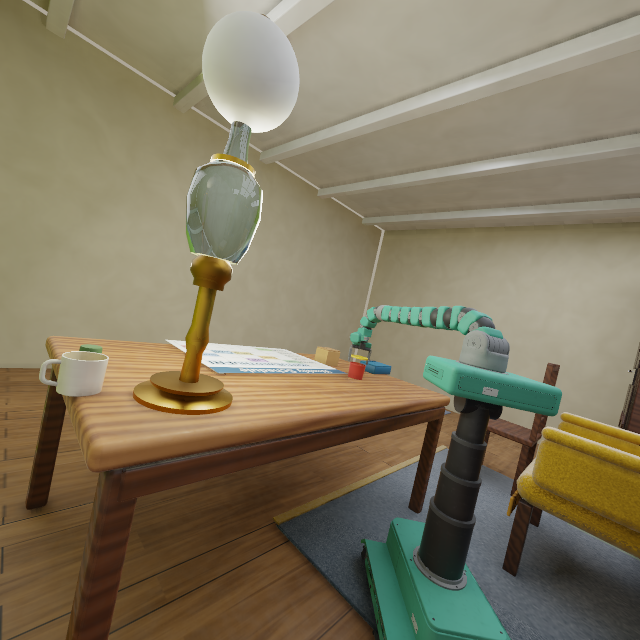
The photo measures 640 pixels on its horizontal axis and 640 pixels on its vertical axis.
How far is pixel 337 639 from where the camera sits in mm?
1056

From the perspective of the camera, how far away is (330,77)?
249.7 cm

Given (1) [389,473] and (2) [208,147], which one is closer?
(1) [389,473]

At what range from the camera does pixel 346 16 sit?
1.96m

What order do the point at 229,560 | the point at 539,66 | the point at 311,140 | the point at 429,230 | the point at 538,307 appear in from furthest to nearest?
the point at 429,230 → the point at 538,307 → the point at 311,140 → the point at 539,66 → the point at 229,560

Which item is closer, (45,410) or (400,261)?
(45,410)

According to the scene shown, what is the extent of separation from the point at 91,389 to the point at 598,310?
16.740 ft

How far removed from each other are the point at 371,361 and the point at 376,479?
0.82 m

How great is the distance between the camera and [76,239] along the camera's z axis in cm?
291.2

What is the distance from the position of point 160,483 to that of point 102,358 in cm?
39.9

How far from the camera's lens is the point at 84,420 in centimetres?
67.8

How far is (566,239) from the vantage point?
4.15 m

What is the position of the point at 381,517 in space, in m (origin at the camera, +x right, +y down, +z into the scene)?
(0.351, 1.127, 1.743)

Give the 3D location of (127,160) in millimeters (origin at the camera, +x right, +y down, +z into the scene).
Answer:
(-1944, -1610, 3084)

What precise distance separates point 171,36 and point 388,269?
4.56 metres

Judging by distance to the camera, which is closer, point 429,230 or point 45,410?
point 45,410

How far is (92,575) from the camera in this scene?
0.62 m

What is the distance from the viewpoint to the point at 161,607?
103.4 centimetres

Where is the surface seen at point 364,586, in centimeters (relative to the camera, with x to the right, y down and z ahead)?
(18.4, 110.3, 126.5)

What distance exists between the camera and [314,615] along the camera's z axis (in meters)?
1.12

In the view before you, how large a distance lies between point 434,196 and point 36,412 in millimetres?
4721

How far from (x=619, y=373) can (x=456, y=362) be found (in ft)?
12.97

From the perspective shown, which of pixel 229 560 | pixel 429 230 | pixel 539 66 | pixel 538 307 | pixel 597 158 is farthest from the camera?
pixel 429 230
